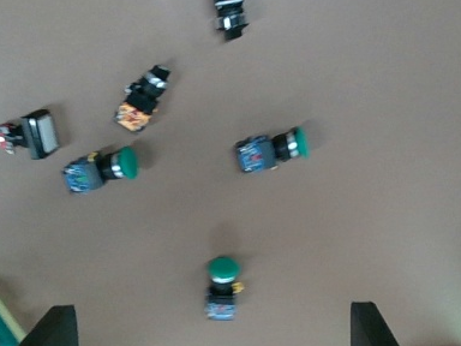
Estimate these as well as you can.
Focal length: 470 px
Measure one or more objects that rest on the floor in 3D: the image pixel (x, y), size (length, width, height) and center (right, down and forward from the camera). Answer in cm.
- small toy robot: [139, 105], [7.8, 3.6, 2.9], [-9.6, -8.6, 51.3] cm
- small toy robot: [85, 174], [8.2, 3.8, 3.3], [-14.8, -0.6, 54.1] cm
- small toy robot: [258, 153], [8.2, 3.7, 2.9], [4.8, -2.8, 53.9] cm
- small toy robot: [222, 290], [8.0, 4.3, 3.1], [-0.8, 14.5, 60.5] cm

